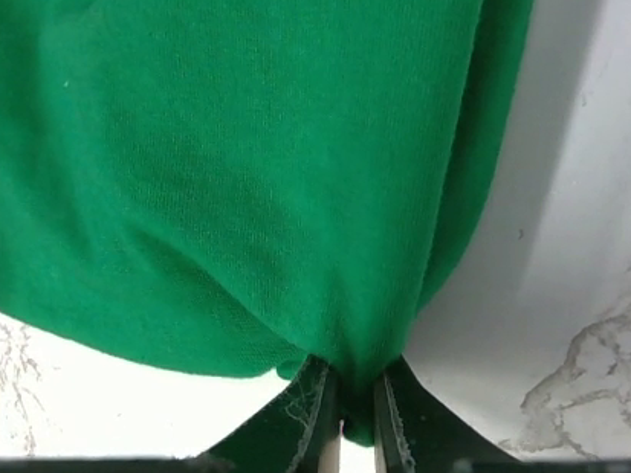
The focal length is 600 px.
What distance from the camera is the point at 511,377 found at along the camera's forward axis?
0.131 metres

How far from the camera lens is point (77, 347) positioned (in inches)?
9.35

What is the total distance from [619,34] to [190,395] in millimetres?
166

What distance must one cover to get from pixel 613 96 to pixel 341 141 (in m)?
0.052

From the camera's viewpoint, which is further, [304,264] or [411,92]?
[304,264]

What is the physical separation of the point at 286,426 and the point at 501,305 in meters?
0.062

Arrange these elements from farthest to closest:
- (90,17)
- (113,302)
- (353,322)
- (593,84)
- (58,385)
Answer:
(58,385), (113,302), (90,17), (353,322), (593,84)

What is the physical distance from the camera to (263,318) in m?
0.143

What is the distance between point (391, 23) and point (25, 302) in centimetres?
15.3

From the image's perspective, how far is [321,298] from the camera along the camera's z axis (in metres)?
0.132

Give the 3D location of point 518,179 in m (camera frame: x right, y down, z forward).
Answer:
(0.041, -0.012, 0.119)

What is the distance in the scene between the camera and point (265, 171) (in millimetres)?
135

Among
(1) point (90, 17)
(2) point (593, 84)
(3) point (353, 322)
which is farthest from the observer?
(1) point (90, 17)

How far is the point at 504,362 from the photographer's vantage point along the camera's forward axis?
0.431 ft

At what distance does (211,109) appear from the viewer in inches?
5.39

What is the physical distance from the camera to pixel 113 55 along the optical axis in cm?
14.3

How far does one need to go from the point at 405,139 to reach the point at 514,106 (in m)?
0.023

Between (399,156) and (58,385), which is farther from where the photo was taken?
(58,385)

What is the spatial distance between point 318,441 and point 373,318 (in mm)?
42

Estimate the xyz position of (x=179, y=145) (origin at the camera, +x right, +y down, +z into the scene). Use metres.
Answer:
(-0.031, -0.021, 0.142)

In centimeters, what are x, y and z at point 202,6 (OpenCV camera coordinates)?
(-2.3, -4.8, 13.0)

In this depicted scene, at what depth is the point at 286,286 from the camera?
0.450ft

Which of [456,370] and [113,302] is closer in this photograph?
[456,370]
